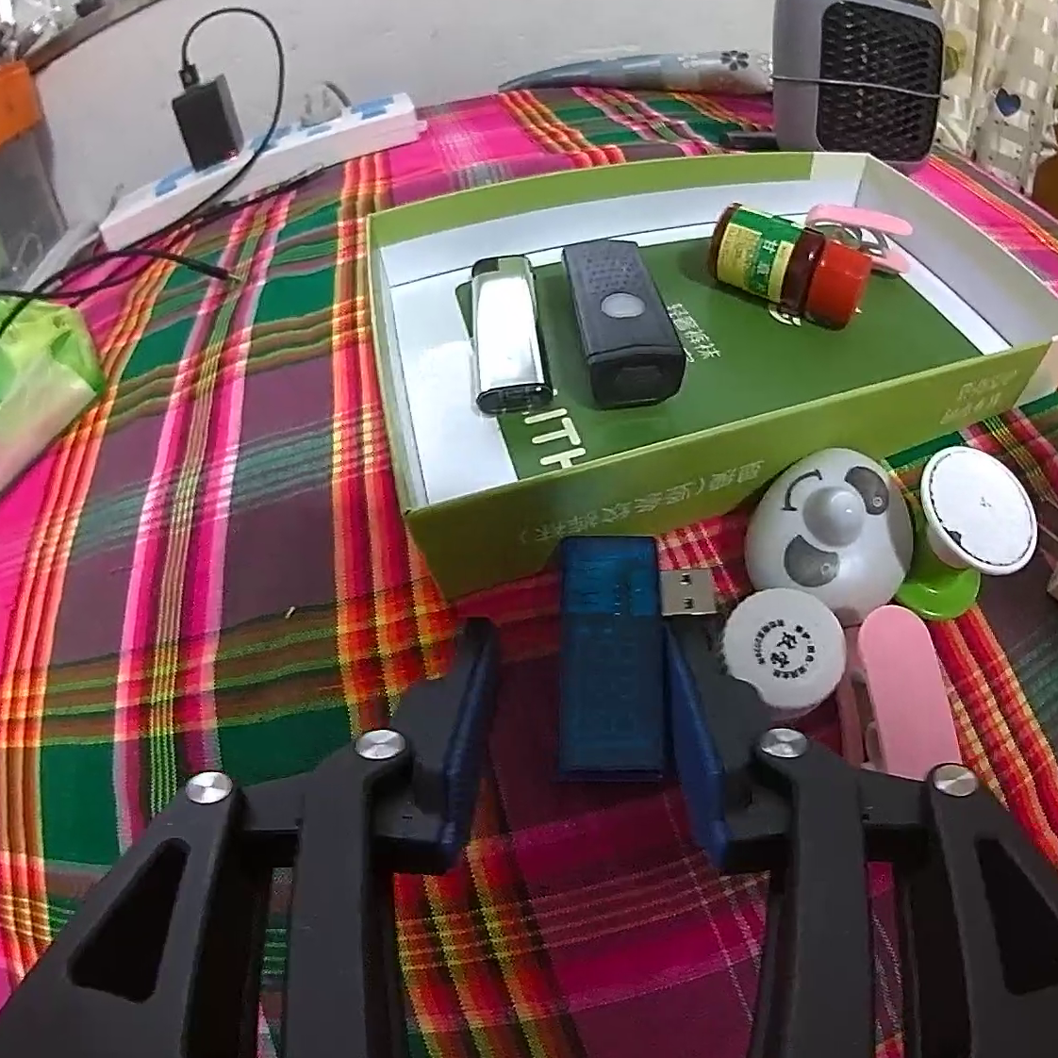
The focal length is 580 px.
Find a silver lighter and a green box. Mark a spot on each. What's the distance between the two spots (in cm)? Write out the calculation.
Silver lighter: pixel (505, 312), depth ~ 18.4 cm
Green box: pixel (966, 342), depth ~ 18.9 cm
Offset in the image plane ~ 17.9 cm
Depth offset = 18.9 - 18.4 = 0.5 cm
Distance = sqrt(offset in the image plane**2 + depth offset**2) = sqrt(17.9**2 + 0.5**2) = 17.9 cm
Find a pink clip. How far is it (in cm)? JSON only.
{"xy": [893, 704], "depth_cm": 9.3}
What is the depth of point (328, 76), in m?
0.446
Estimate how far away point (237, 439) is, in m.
0.173
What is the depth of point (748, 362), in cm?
18.1
